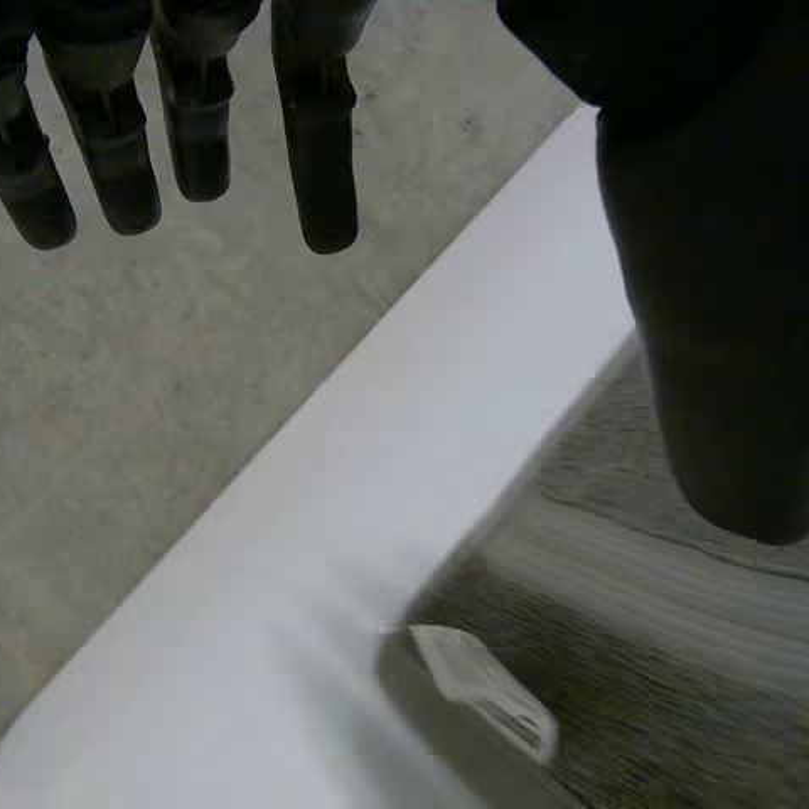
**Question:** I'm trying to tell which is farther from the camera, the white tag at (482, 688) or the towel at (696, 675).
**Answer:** The white tag

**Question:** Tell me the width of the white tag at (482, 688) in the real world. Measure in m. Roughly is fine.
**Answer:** Approximately 0.02 m

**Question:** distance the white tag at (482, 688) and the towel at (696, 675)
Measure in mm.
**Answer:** Approximately 76 mm

